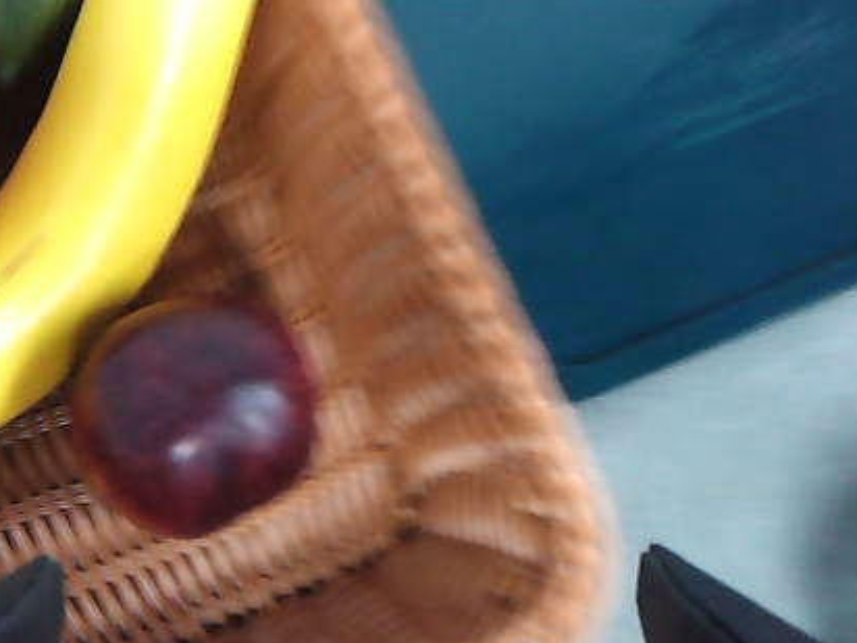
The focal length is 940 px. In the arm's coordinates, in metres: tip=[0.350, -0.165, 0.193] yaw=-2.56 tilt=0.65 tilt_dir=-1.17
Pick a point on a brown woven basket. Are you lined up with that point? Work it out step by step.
Brown woven basket: at (444, 477)
Where the gripper would land, going straight down: (290, 600)
Error right in the image ≈ 0.040 m
Error up in the image ≈ 0.032 m
Image right, in the arm's axes = (cos(yaw), sin(yaw)) = (cos(-2.56), sin(-2.56)) = (-0.836, -0.549)
Image up, in the arm's axes = (-sin(yaw), cos(yaw)) = (0.549, -0.836)
Move = error right × image right + error up × image up = 0.040 × (-0.836, -0.549) + 0.032 × (0.549, -0.836) = (-0.016, -0.049) m
Goal = tip + move = (0.350, -0.165) + (-0.016, -0.049) = (0.334, -0.214) m
Distance to move = √((-0.016)² + (-0.049)²) = 0.052 m
Lined up (within 0.02 m)? 0.052 ≥ 0.02, so no
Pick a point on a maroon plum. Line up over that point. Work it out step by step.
Maroon plum: at (196, 419)
Where the gripper would land, going straight down: (290, 600)
Error right in the image ≈ -0.026 m
Error up in the image ≈ 0.039 m
Image right, in the arm's axes = (cos(yaw), sin(yaw)) = (cos(-2.56), sin(-2.56)) = (-0.836, -0.549)
Image up, in the arm's axes = (-sin(yaw), cos(yaw)) = (0.549, -0.836)
Move = error right × image right + error up × image up = -0.026 × (-0.836, -0.549) + 0.039 × (0.549, -0.836) = (0.043, -0.018) m
Goal = tip + move = (0.350, -0.165) + (0.043, -0.018) = (0.393, -0.183) m
Distance to move = √(0.043² + (-0.018)²) = 0.047 m
Already lined up (within 0.02 m)? 0.047 ≥ 0.02, so no
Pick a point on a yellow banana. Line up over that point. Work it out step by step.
Yellow banana: at (71, 248)
Where the gripper would land, going straight down: (290, 600)
Error right in the image ≈ -0.058 m
Error up in the image ≈ 0.085 m
Image right, in the arm's axes = (cos(yaw), sin(yaw)) = (cos(-2.56), sin(-2.56)) = (-0.836, -0.549)
Image up, in the arm's axes = (-sin(yaw), cos(yaw)) = (0.549, -0.836)
Move = error right × image right + error up × image up = -0.058 × (-0.836, -0.549) + 0.085 × (0.549, -0.836) = (0.095, -0.039) m
Goal = tip + move = (0.350, -0.165) + (0.095, -0.039) = (0.445, -0.204) m
Distance to move = √(0.095² + (-0.039)²) = 0.103 m
Already lined up (within 0.02 m)? 0.103 ≥ 0.02, so no
